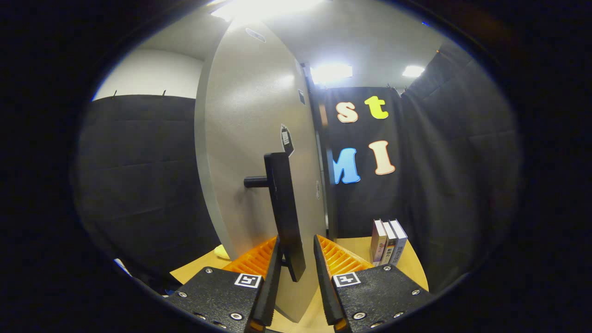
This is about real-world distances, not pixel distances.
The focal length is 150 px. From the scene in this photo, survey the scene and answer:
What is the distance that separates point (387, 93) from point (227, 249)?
1538 mm

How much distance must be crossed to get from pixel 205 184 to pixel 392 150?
1257mm

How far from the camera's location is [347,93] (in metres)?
1.132

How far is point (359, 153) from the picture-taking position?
1118mm

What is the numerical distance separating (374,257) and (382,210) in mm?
711

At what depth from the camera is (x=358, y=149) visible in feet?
3.672

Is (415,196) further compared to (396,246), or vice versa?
(415,196)

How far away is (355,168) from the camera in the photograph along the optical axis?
1.124 meters

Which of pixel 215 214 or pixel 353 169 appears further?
pixel 353 169

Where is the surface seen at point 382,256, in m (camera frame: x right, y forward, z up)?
(0.326, 0.419, -0.402)

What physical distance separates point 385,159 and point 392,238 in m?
0.838

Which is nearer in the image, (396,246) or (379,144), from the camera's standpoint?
(396,246)

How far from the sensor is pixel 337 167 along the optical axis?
116.5 centimetres

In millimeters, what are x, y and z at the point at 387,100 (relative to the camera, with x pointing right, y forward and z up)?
(783, 1022, 707)

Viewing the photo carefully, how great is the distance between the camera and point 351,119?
3.704 ft

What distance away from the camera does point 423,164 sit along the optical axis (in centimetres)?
77.6

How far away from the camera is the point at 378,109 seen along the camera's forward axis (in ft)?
3.474
